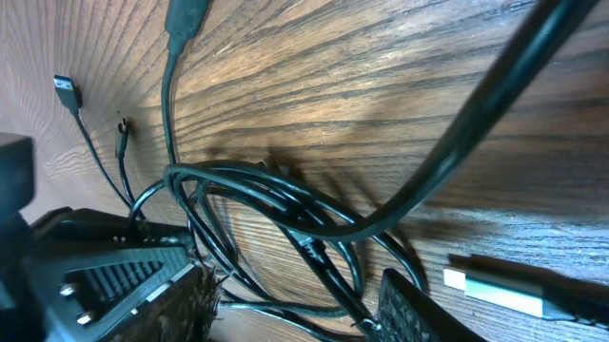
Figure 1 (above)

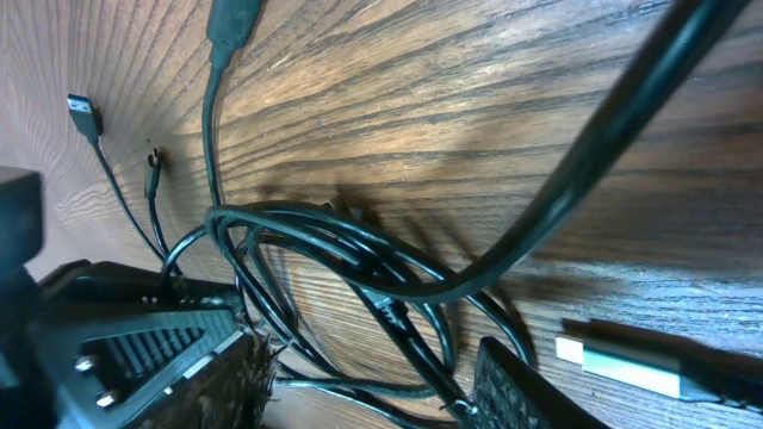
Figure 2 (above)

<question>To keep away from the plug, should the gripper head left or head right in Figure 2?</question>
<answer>Right</answer>
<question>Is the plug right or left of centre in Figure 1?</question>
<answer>Left</answer>
